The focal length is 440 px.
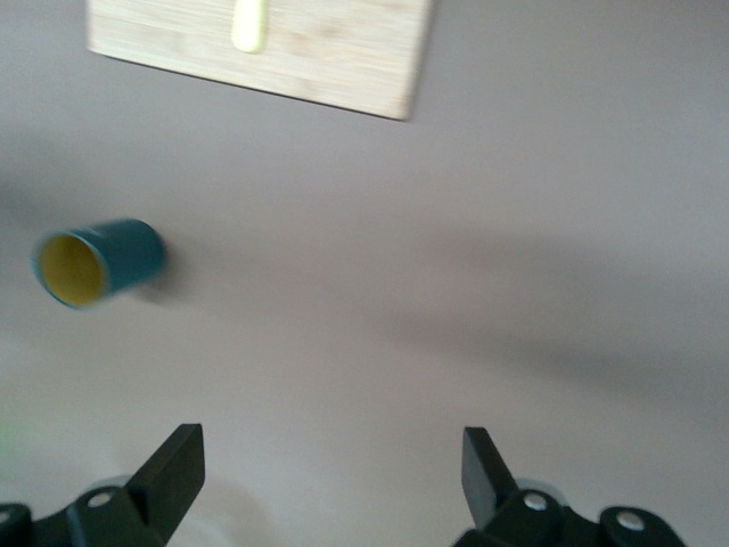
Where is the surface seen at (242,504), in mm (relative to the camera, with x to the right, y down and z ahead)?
(-173, 316, 605)

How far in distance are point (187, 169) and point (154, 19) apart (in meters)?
0.146

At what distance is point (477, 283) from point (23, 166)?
0.541 metres

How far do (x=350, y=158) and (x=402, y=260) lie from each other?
0.117m

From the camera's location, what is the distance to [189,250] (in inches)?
19.95

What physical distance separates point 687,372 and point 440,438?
0.268 metres

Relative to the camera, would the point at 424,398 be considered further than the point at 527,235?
Yes

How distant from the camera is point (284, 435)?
55.8 cm

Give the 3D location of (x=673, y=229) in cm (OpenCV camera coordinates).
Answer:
(28.7, -4.3, 40.9)

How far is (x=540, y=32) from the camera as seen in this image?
0.384 metres

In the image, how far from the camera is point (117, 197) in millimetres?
504

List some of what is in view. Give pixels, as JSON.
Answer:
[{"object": "cup", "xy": [97, 261]}]

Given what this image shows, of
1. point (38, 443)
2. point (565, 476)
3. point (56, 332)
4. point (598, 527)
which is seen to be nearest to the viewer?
point (598, 527)

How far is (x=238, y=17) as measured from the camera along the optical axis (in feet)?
1.356

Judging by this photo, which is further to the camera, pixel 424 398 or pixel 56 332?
pixel 56 332

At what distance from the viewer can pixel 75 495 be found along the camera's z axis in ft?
2.171

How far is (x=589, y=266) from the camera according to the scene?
432mm

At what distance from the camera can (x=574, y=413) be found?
0.478 meters
